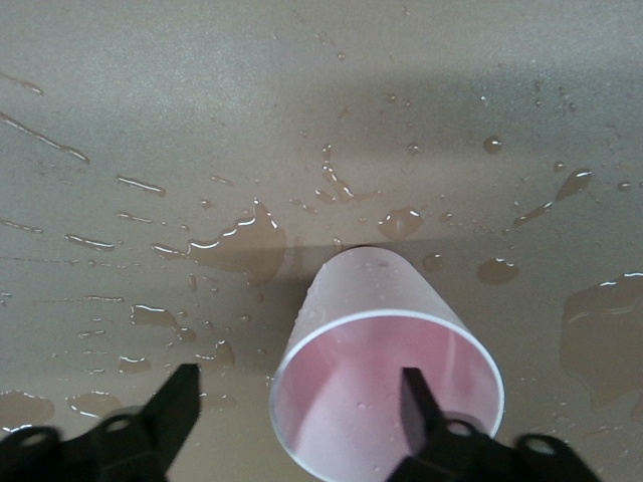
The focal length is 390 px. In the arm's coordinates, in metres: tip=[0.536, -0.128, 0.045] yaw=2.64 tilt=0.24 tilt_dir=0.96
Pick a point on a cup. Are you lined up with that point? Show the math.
Cup: at (340, 411)
Spot straight below the gripper: (300, 392)
Gap right in the picture ~ 0.017 m
Gap up in the picture ~ -0.008 m
Picture right, in the arm's axes = (cos(yaw), sin(yaw)) = (cos(2.64), sin(2.64)) = (-0.877, 0.481)
Picture up, in the arm's axes = (-sin(yaw), cos(yaw)) = (-0.481, -0.877)
Move = gap right * picture right + gap up * picture up = 0.017 * (-0.877, 0.481) + (-0.008) * (-0.481, -0.877) = (-0.011, 0.015) m
Goal = tip + move = (0.536, -0.128) + (-0.011, 0.015) = (0.525, -0.113) m
Distance to move = sqrt((-0.011)**2 + 0.015**2) = 0.019 m
Lined up (within 0.02 m)? 0.019 < 0.02, so yes
